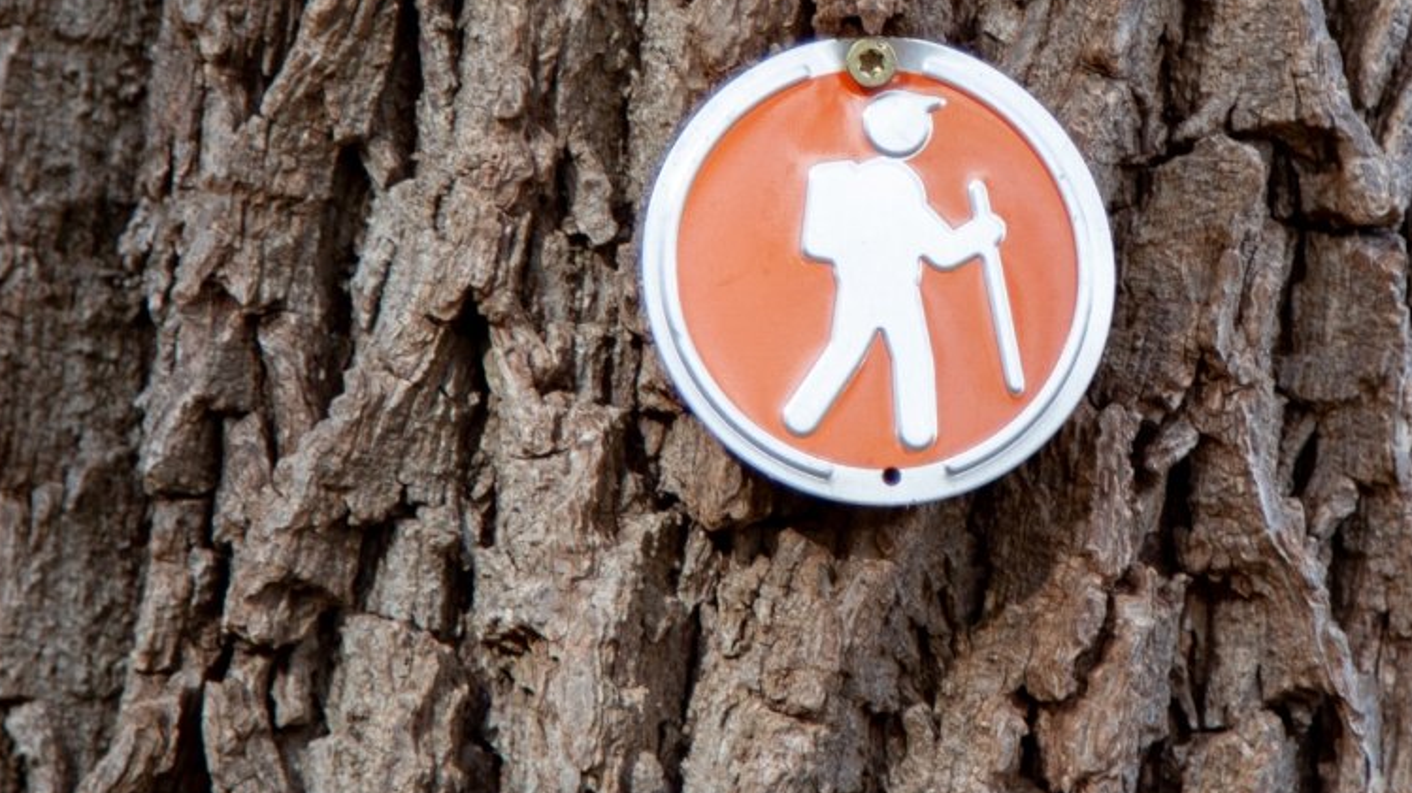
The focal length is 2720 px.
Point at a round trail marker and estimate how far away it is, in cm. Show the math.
Pixel: (877, 268)
Edge pixels: (690, 121), (1066, 417)
Apparent size = √((1066 - 690)² + (417 - 121)²) = 479 px
Real size ≈ 8.6 cm
Distance from the camera = focal length × real size / apparent size = 2720 × 8.6 / 479 = 48.8 cm
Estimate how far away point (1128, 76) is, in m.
0.505
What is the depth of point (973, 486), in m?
0.490
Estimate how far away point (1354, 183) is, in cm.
51.1
